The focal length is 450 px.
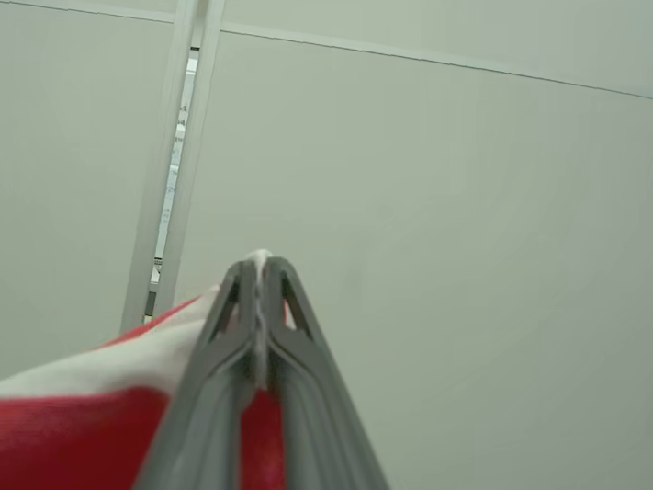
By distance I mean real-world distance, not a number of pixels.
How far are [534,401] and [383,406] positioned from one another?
26.3cm

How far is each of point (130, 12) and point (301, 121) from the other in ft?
1.267

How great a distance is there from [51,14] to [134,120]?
26.9 centimetres

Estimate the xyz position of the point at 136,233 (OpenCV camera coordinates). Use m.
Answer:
(-0.336, -0.019, 0.761)

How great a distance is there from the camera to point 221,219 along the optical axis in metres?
0.795

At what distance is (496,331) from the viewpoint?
85.4 centimetres

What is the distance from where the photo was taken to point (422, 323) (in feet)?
2.740

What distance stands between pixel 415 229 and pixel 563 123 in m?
0.344

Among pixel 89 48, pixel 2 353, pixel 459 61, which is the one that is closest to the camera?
pixel 2 353

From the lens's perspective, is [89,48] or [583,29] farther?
[583,29]

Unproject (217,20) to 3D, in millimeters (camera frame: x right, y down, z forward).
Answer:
(-203, -424, 822)

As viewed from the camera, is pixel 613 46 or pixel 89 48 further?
pixel 613 46

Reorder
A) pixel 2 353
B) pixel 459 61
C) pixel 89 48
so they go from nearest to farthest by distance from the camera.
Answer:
pixel 2 353 < pixel 89 48 < pixel 459 61

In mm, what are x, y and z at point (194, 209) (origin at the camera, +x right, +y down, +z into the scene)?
(-236, -64, 788)

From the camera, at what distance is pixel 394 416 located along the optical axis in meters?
0.810

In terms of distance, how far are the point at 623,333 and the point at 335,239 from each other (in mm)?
531

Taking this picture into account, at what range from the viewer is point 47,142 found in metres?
0.743

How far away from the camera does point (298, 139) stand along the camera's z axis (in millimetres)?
832

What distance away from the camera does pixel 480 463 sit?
82.6 cm

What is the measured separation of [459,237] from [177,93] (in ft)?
1.884

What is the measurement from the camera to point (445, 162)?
86.9cm

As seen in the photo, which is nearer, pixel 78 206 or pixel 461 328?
pixel 78 206

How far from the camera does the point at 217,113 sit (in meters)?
0.811
